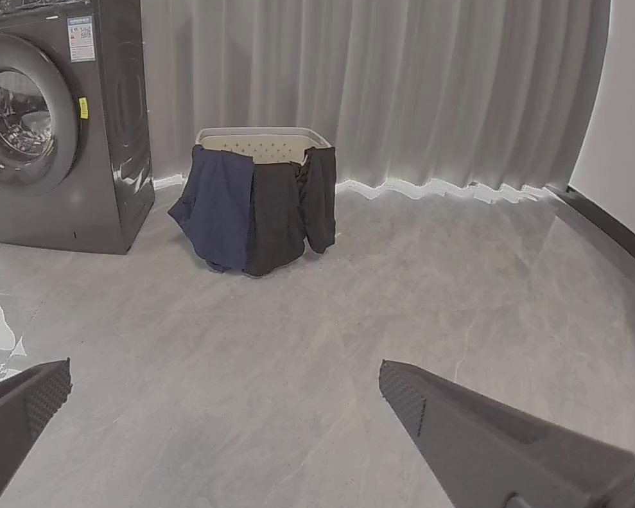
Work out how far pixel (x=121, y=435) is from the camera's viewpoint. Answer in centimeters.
54.2 cm
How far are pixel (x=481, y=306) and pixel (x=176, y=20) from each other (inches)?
57.8 in
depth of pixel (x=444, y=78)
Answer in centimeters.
133.5 cm
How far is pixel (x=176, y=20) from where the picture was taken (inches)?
39.9 in
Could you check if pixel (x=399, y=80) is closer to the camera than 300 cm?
Yes
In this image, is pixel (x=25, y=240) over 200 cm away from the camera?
No
